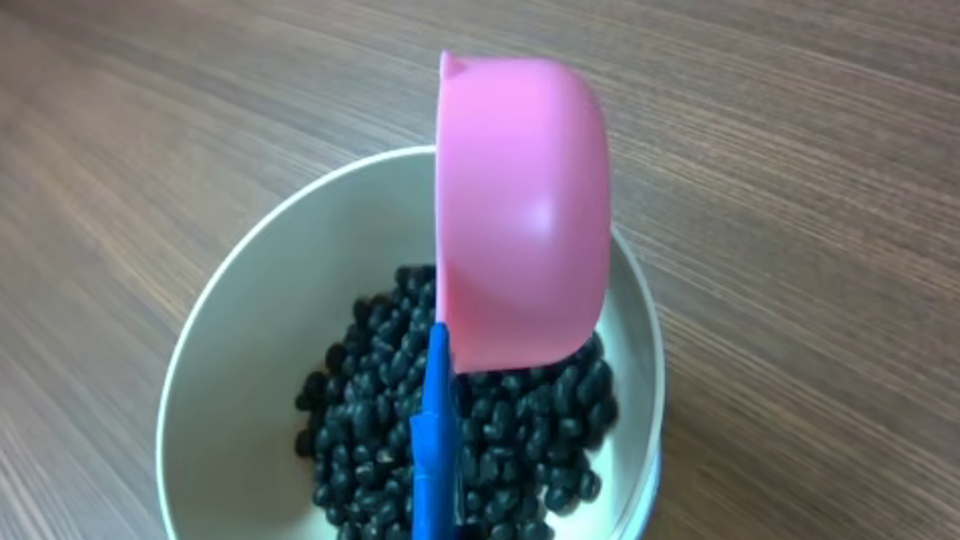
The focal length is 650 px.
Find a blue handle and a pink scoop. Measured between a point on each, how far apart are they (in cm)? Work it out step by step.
Blue handle: pixel (434, 428), depth ~ 9.3 cm
Pink scoop: pixel (523, 153), depth ~ 13.1 cm
Offset across the image ~ 5.4 cm
Depth offset = 13.1 - 9.3 = 3.8 cm
Distance = sqrt(offset across the image**2 + depth offset**2) = sqrt(5.4**2 + 3.8**2) = 6.6 cm
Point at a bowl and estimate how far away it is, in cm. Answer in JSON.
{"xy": [322, 251], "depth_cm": 25.5}
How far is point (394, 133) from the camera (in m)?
0.363
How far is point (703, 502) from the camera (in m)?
0.245
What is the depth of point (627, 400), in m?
0.214
